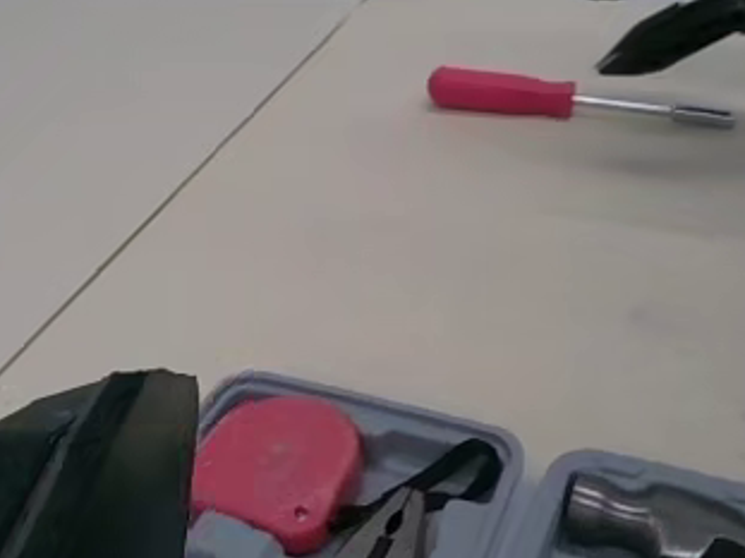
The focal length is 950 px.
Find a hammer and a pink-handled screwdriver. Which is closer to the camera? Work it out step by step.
Hammer: at (681, 535), depth ~ 28.3 cm
Pink-handled screwdriver: at (480, 92), depth ~ 53.4 cm
Comparison: 28.3 < 53.4
Closer: hammer
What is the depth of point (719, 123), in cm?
50.0
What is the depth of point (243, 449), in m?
0.32
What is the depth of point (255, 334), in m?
0.40
